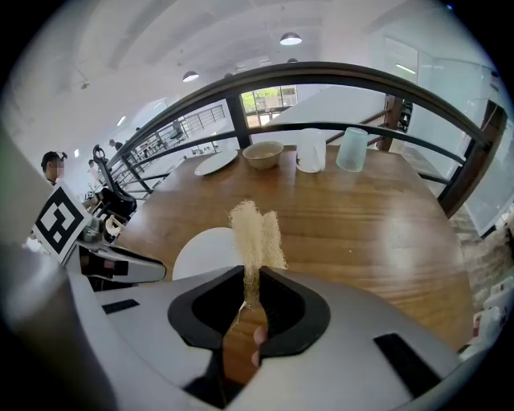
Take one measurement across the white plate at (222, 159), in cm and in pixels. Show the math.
True span ≈ 17.5 cm
Edges: (194, 173), (237, 151)
Apparent span = sqrt((237 - 194)^2 + (173 - 151)^2) = 48 px
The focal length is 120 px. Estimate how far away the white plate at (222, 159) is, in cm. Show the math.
Depth = focal length * true span / apparent span = 120 * 17.5 / 48 = 43.8 cm
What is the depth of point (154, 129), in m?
0.548
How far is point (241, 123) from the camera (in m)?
0.468
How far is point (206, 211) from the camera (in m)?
0.282
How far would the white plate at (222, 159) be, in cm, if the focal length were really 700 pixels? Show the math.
Depth = focal length * true span / apparent span = 700 * 17.5 / 48 = 255.2 cm
